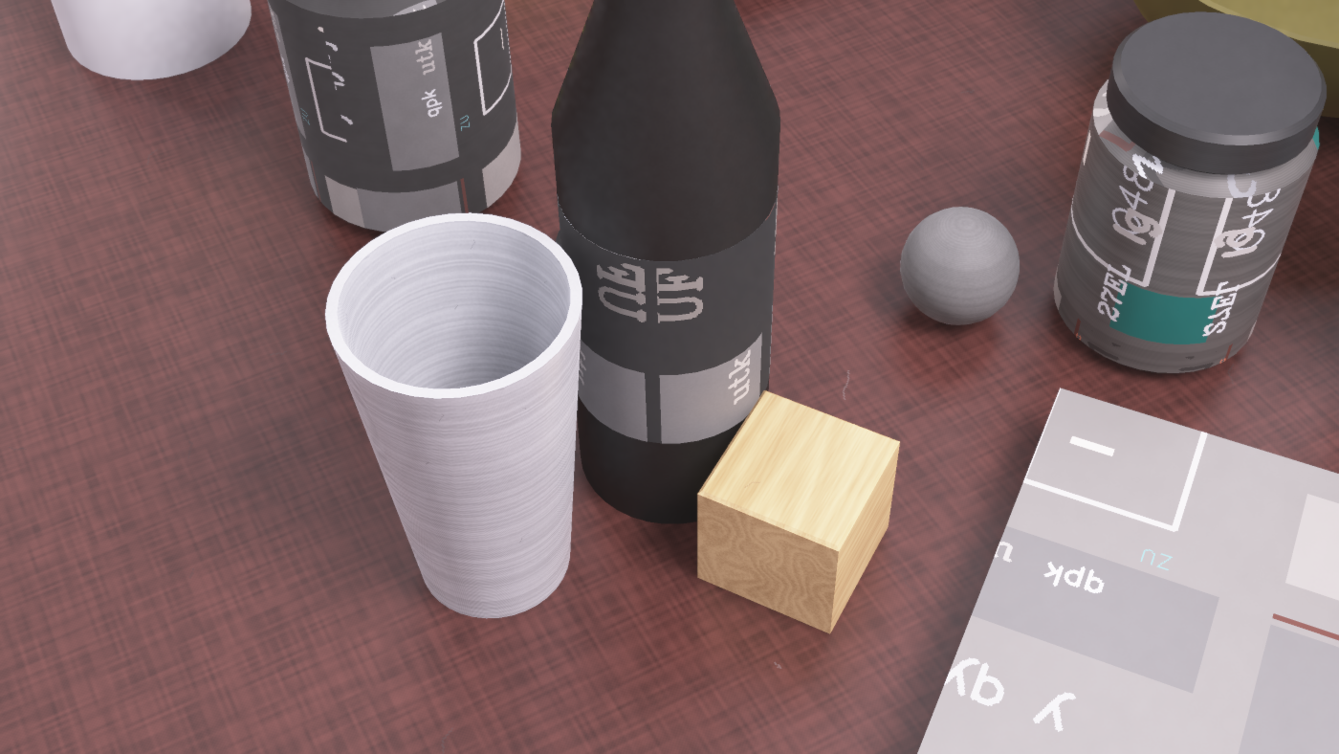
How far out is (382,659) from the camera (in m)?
0.490

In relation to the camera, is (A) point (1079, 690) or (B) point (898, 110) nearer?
(A) point (1079, 690)

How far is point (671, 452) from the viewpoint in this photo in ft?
1.619

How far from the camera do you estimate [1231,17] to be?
51.6cm

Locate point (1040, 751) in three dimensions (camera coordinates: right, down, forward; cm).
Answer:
(9.8, 9.9, 44.2)

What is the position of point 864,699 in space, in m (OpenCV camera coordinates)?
(0.056, 0.092, 0.478)

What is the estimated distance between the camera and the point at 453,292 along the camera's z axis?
46.5 cm

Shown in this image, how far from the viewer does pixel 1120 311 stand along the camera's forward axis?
538 mm

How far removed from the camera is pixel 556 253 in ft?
1.444

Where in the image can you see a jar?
(1187, 189)

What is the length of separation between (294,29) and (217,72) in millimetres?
141

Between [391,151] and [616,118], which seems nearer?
[616,118]

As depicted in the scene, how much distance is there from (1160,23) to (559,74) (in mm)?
249

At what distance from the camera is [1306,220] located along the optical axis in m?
0.606

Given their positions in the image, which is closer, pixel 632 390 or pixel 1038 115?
pixel 632 390

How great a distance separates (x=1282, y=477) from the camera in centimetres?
50.1

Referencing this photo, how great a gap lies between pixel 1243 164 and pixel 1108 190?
43 mm

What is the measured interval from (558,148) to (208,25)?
294mm

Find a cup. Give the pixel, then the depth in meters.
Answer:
[474, 442], 0.424 meters
